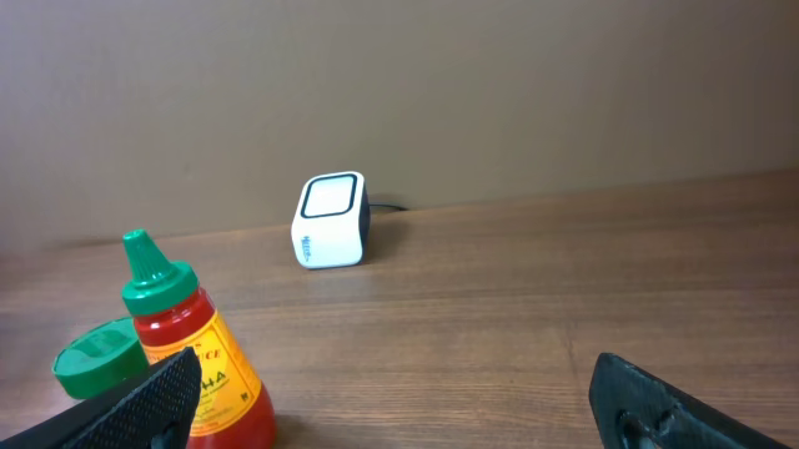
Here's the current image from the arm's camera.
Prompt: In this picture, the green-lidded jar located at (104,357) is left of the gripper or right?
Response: left

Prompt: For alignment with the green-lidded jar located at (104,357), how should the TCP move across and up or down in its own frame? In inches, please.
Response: 8.5 left, 5.6 down

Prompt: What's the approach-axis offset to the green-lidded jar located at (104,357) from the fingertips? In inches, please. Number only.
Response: 6.1

